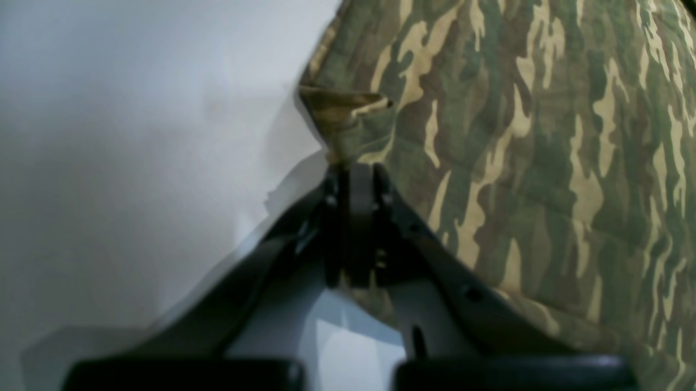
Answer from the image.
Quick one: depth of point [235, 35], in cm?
15.8
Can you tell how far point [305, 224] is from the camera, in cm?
8.5
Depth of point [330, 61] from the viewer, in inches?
6.4
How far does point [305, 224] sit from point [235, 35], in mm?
129
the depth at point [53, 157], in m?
0.123
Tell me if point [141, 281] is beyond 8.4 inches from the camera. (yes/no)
No
